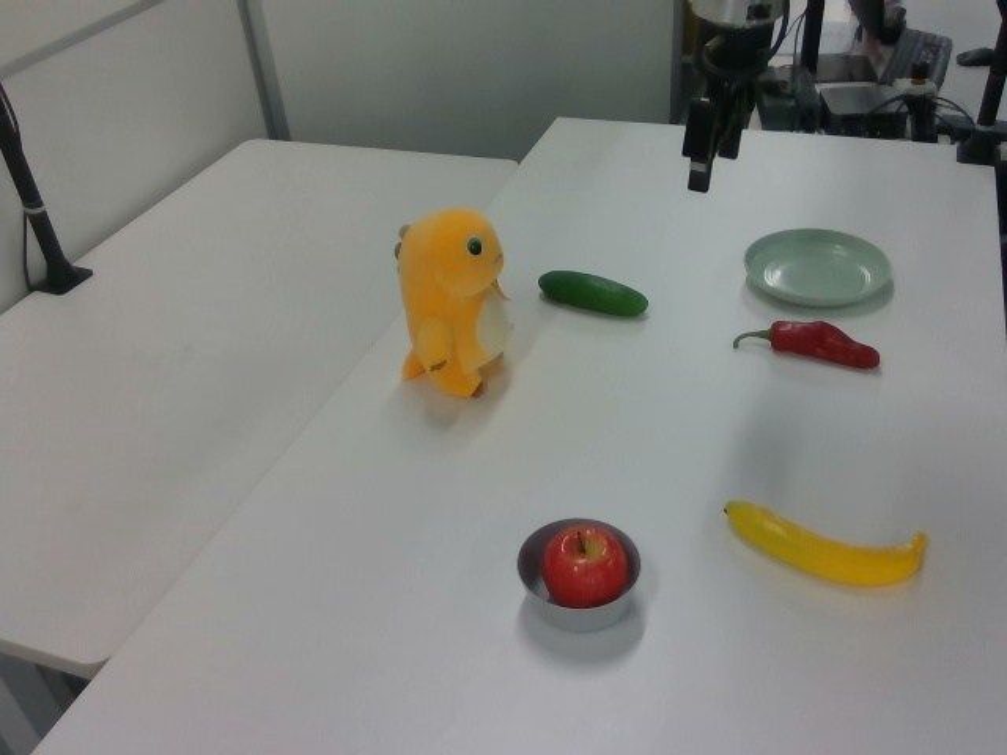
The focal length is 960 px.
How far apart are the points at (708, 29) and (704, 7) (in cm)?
2.9
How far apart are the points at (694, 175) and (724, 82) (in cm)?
9.7
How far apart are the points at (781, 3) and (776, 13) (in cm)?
0.9
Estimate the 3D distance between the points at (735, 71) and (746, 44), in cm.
2.7
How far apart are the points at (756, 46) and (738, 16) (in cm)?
4.0
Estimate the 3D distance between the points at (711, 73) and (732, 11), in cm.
6.5
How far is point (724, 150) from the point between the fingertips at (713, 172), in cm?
4.4
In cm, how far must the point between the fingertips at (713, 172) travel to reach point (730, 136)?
5.0
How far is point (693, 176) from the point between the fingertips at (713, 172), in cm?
5.9
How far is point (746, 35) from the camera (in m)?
0.927
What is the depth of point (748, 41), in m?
0.921
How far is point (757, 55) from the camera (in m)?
0.934
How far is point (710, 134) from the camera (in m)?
0.948
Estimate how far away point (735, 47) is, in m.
0.925
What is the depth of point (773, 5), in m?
0.900
